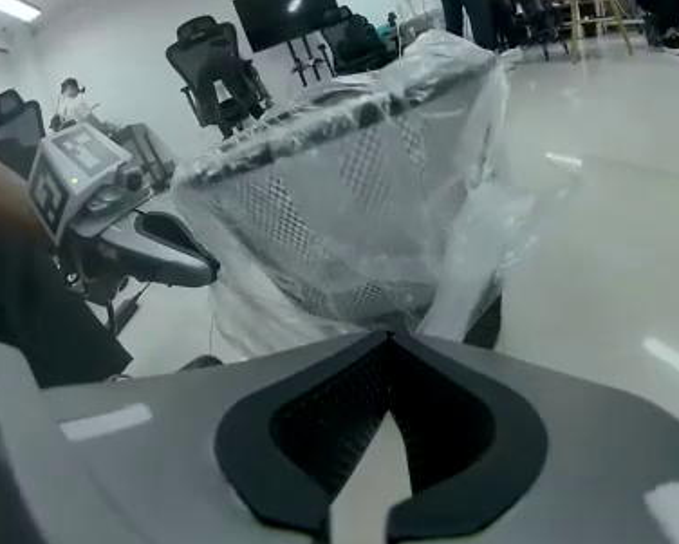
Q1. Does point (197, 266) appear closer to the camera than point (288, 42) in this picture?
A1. Yes.

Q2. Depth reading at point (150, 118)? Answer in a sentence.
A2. The camera sees point (150, 118) at a depth of 290.1 cm.

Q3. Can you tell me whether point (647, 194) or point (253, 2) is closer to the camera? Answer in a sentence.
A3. In the depth comparison of point (647, 194) and point (253, 2), the closer one is point (647, 194).

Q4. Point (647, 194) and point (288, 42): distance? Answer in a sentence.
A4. The actual distance between point (647, 194) and point (288, 42) is close to 388.2 cm.

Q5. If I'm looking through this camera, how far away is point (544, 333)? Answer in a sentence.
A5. Measured from the camera, point (544, 333) is 24.4 cm away.

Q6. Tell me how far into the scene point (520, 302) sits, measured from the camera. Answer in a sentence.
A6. The camera is separated from point (520, 302) by 28.2 cm.

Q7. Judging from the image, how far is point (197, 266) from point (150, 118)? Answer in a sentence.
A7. The Euclidean distance from point (197, 266) to point (150, 118) measures 400.5 cm.

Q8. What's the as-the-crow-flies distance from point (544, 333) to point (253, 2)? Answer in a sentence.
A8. Point (253, 2) lies at a distance from point (544, 333) of about 389.1 cm.

